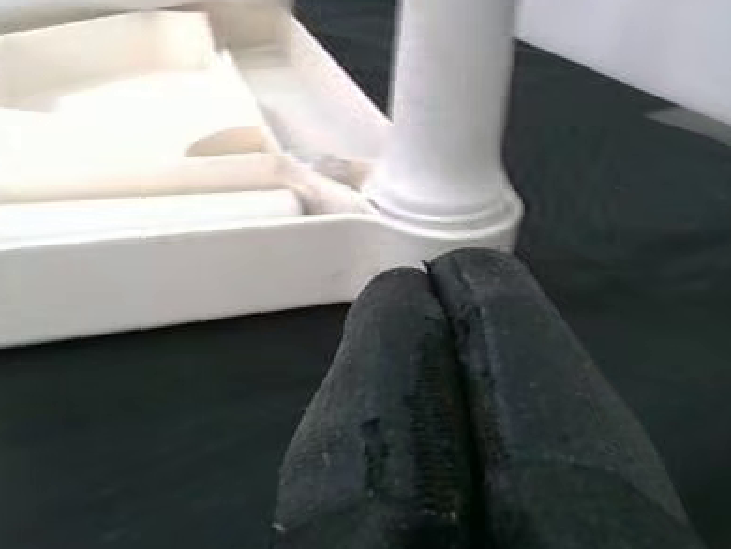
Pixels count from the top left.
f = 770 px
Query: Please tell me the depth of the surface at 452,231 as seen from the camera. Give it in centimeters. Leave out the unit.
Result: 24.1
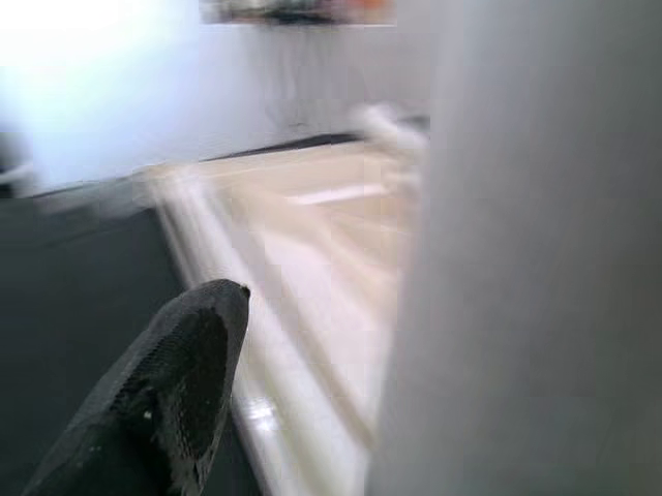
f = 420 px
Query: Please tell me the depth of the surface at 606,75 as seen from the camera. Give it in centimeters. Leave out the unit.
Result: 7.8
